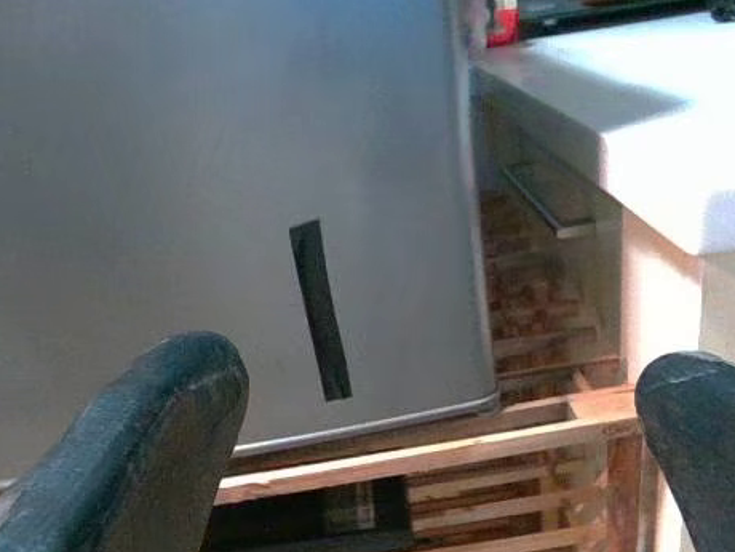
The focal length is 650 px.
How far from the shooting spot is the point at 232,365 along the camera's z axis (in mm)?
99

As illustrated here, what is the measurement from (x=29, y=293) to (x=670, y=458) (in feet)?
1.148

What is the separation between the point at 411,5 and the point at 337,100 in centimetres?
5.5

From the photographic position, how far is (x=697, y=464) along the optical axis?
8.4 cm

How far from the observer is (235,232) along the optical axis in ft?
1.133

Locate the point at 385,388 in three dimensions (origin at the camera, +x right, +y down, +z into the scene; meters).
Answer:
(0.012, 0.068, 0.394)

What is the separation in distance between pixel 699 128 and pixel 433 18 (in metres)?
0.180

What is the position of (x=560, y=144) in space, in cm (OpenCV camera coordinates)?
(13.8, -9.4, 46.4)

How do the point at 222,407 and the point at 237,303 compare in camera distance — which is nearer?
the point at 222,407

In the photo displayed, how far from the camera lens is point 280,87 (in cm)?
31.5

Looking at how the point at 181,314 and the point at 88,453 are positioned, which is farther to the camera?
the point at 181,314

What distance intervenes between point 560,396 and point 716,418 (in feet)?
1.219

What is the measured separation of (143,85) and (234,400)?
0.832 feet

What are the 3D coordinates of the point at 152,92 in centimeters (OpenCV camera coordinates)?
(-10.1, -8.6, 31.4)

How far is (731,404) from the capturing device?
76mm

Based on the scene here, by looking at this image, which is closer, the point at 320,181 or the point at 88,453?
the point at 88,453

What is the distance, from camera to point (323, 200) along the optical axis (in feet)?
1.116

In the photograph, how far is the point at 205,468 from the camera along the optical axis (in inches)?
3.45

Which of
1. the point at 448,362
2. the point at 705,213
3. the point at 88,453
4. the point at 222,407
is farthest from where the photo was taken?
the point at 448,362

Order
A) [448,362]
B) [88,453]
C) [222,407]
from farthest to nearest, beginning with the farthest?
1. [448,362]
2. [222,407]
3. [88,453]

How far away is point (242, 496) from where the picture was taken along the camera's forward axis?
0.407 meters

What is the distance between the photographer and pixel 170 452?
0.074m

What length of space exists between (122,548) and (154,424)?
0.044 feet
